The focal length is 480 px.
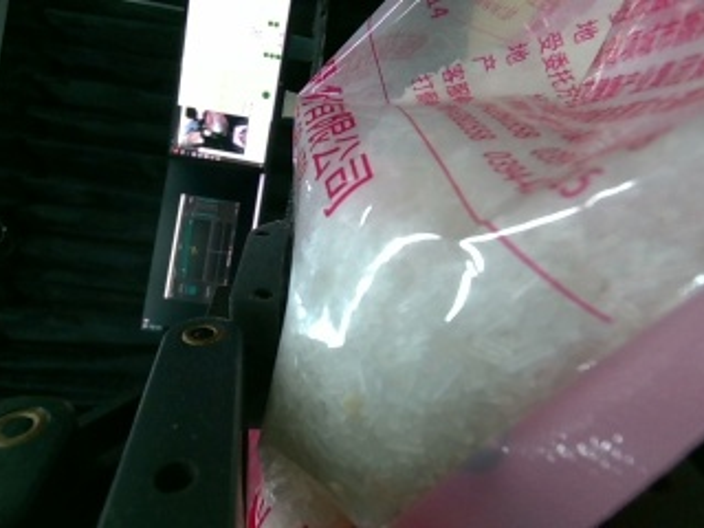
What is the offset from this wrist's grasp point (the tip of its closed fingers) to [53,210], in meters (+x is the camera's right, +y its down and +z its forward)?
(-1.141, -0.214, 1.623)

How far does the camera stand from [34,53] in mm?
1733

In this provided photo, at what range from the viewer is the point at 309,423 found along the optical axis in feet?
0.260

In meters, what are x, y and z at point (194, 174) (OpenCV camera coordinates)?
(-0.533, -0.301, 1.578)

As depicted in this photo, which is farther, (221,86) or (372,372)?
(221,86)

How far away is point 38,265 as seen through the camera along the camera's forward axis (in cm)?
173.5

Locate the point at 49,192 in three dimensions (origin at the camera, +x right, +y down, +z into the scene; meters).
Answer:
(-1.160, -0.274, 1.740)

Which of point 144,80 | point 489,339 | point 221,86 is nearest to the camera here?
point 489,339

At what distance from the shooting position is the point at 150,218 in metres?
1.786

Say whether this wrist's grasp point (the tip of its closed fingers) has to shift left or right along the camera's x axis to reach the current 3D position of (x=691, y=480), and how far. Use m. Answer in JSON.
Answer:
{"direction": "right", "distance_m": 0.044}

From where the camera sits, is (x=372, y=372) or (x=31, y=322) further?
(x=31, y=322)

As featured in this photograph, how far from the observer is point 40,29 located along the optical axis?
173.6cm

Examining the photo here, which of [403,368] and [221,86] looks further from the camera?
[221,86]

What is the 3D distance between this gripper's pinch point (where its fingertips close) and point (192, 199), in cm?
157.1

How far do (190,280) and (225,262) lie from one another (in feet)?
0.435

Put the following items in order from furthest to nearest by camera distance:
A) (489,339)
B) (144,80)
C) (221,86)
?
(144,80) → (221,86) → (489,339)

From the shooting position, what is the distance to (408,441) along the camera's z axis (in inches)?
2.86

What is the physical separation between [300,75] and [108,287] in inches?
41.64

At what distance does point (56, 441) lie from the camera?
59 millimetres

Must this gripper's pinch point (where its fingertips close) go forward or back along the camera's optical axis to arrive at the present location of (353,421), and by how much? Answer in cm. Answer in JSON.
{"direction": "back", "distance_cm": 3.8}

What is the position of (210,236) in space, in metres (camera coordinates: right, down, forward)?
(-0.479, -0.092, 1.577)

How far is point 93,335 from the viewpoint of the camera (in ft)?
5.750

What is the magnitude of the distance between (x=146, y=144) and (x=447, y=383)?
1.944 m

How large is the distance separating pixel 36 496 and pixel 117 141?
6.500 ft

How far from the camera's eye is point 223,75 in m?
1.543

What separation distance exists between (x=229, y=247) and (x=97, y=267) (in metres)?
0.593
